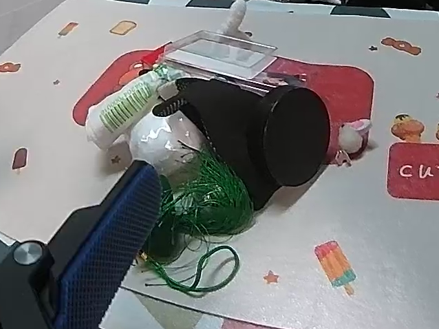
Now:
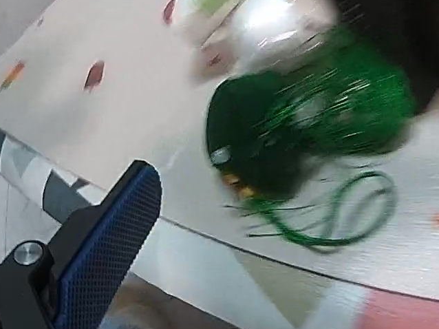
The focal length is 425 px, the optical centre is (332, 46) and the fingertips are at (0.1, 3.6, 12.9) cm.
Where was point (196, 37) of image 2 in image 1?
[104, 143]
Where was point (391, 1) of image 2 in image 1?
[240, 134]
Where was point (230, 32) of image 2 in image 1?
[128, 141]
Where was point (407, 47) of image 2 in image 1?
[250, 165]
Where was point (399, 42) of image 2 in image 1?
[245, 162]
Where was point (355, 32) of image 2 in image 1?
[214, 153]
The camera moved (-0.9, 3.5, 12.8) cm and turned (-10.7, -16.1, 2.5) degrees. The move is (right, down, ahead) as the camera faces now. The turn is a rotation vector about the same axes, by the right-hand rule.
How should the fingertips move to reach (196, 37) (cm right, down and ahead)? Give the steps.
Match in image 1: (104, 143)
Lens distortion: too large to triangulate
Depth by eye ≈ 30.9 cm
Right of the camera ≈ -10.3 cm
Down from the camera ≈ -0.7 cm
Offset = (right, down, depth) − fingertips = (-10.3, -0.7, 30.9) − (0.1, 3.6, 12.9) = (-10.4, -4.3, 18.0) cm
Between the fingers? no
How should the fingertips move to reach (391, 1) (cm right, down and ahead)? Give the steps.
Match in image 1: (240, 134)
Lens distortion: too large to triangulate
Depth by eye ≈ 23.5 cm
Right of the camera = (x − centre x) × depth ÷ focal length = (391 − 332) × 23.5 ÷ 425 = 3.3 cm
Down from the camera = (y − centre y) × depth ÷ focal length = (1 − 46) × 23.5 ÷ 425 = -2.5 cm
Offset = (right, down, depth) − fingertips = (3.3, -2.5, 23.5) − (0.1, 3.6, 12.9) = (3.2, -6.1, 10.6) cm
Between the fingers? no
